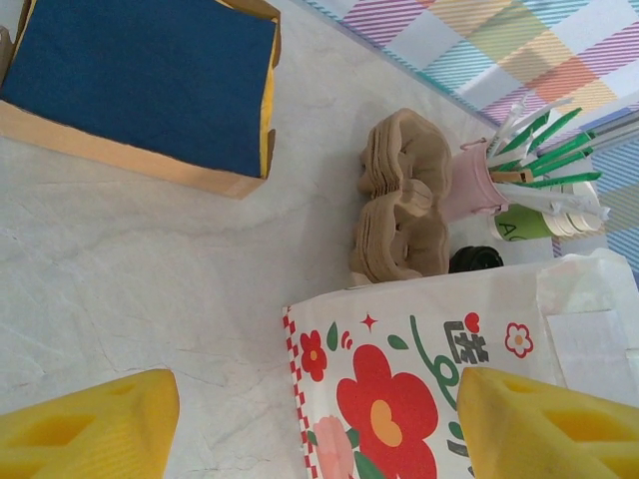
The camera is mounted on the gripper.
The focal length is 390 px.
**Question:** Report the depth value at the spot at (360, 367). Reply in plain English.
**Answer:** The spot at (360, 367) sits about 30.5 cm away.

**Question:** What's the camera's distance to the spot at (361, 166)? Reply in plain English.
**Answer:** About 52.6 cm from the camera.

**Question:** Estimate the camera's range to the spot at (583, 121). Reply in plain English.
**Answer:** 80.0 cm.

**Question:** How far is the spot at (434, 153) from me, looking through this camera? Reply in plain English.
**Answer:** It's roughly 49.8 cm from the lens.

